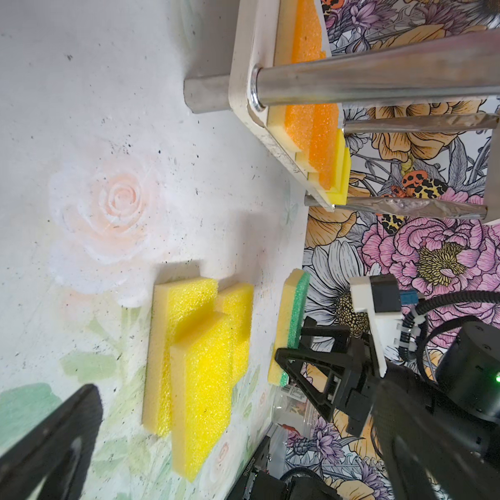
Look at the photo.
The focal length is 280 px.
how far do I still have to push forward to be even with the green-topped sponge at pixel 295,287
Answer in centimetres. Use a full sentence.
In the gripper's forward direction, the gap from the tips to the green-topped sponge at pixel 295,287 measures 21.4 centimetres.
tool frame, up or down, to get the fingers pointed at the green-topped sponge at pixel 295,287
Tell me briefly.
You'd move down.
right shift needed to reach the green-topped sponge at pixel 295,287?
yep
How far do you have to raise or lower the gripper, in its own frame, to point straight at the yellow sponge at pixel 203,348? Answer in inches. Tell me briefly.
It's 3.5 inches down.
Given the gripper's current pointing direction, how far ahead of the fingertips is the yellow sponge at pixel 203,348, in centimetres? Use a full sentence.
The approach depth from the fingertips to the yellow sponge at pixel 203,348 is about 10.6 centimetres.
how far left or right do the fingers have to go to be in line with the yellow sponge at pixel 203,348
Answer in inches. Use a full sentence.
The lateral shift required before the jaws line up with the yellow sponge at pixel 203,348 is 1.2 inches left.
